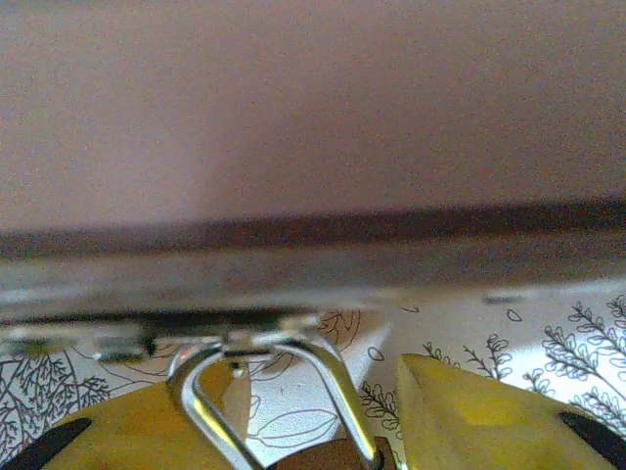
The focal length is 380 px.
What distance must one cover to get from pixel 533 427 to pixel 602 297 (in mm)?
59

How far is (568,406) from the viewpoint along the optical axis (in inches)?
2.59

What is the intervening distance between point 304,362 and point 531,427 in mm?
54

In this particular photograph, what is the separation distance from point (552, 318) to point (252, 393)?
8.1cm

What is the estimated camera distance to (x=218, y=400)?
0.235ft

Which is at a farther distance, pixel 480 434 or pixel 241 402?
pixel 241 402

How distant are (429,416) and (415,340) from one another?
35mm

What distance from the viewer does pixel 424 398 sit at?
0.229 feet

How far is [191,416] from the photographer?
6.8cm

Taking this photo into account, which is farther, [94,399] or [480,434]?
[94,399]

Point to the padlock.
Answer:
(328, 458)

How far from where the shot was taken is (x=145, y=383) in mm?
99

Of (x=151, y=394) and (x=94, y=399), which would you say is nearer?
(x=151, y=394)

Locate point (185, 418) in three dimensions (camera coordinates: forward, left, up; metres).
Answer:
(0.069, 0.024, -0.033)

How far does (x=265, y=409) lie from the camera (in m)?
0.098

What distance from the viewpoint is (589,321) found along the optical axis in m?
0.099

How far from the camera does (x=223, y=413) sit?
7.2 cm

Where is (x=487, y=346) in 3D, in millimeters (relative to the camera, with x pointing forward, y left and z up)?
(99, -45, -29)
